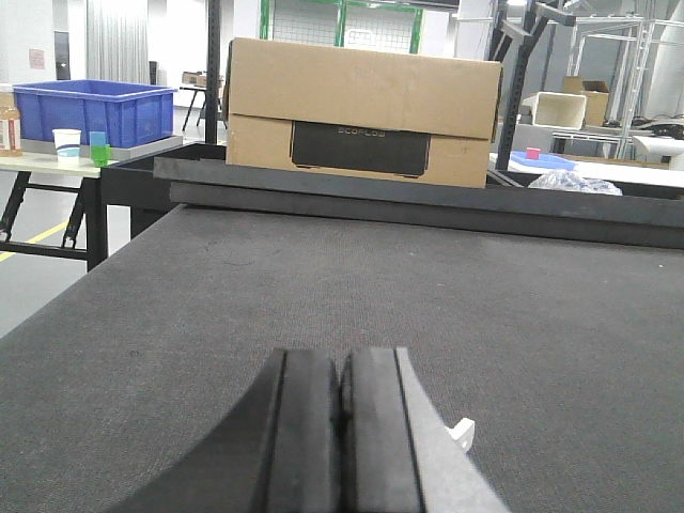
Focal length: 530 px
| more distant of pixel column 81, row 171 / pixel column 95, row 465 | pixel column 81, row 171 |
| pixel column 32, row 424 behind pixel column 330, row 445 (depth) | 28 centimeters |
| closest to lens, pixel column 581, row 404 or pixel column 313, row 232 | pixel column 581, row 404 |
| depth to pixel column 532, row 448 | 38 centimeters |
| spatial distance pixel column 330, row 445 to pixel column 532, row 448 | 35 centimeters |
